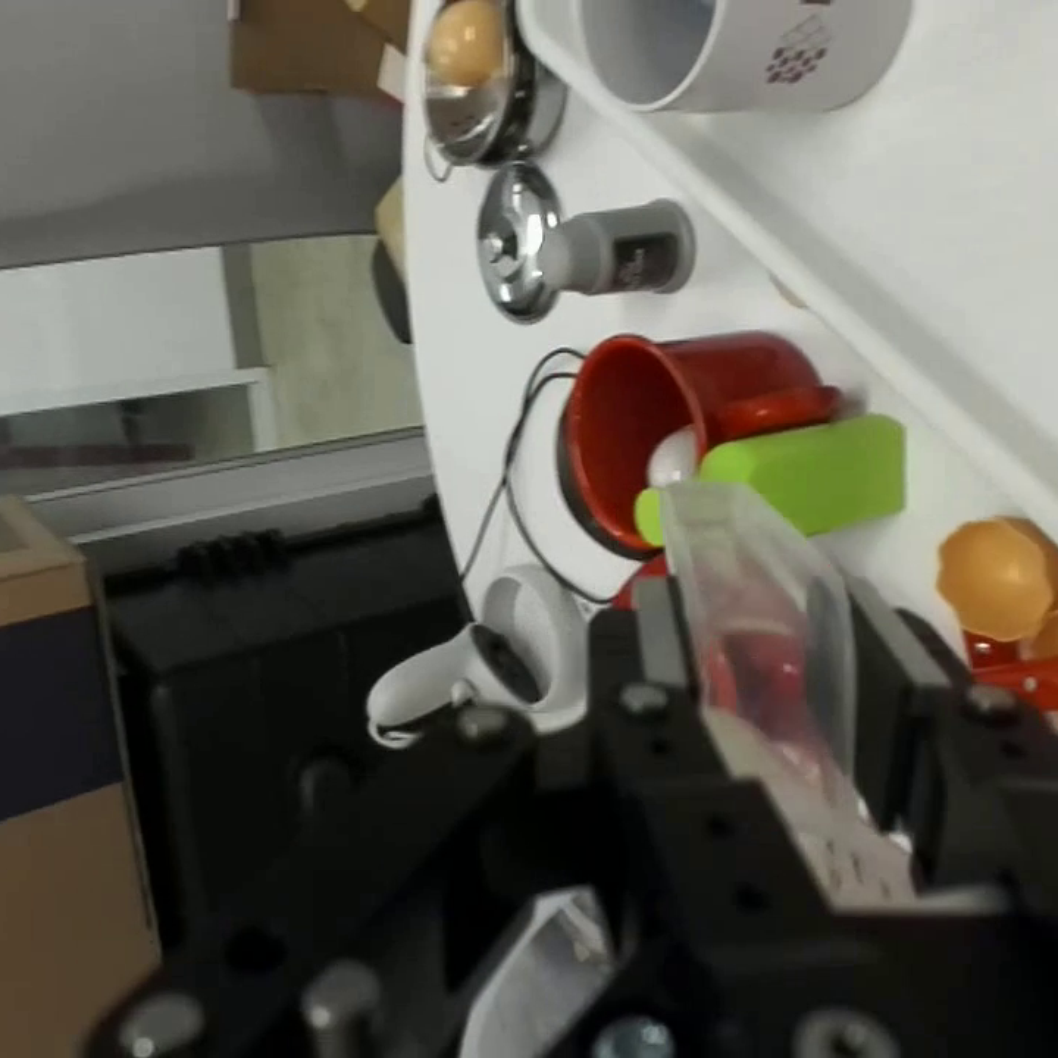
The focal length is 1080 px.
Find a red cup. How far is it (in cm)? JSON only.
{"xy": [733, 387], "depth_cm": 43.9}
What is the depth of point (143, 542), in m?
1.124
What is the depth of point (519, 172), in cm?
61.3
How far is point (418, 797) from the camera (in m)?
0.108
